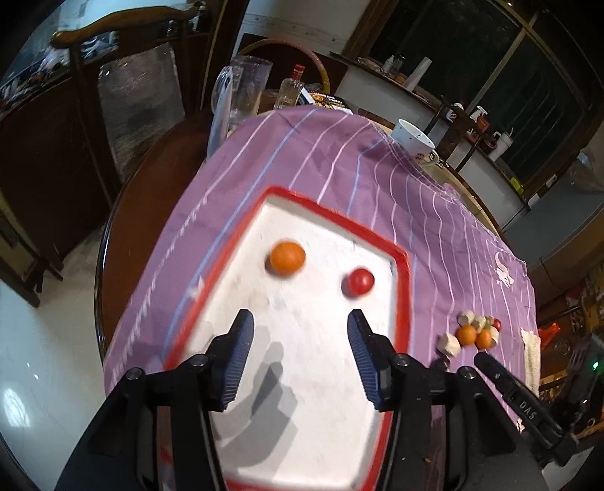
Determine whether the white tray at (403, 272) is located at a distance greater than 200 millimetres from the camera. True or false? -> true
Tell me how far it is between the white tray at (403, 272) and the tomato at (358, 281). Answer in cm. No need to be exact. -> 9 centimetres
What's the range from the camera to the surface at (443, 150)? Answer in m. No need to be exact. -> 1.20 metres
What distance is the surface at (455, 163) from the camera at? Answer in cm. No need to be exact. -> 128 centimetres
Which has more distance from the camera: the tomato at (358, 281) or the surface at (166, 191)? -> the surface at (166, 191)
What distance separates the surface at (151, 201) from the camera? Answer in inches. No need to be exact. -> 10 inches
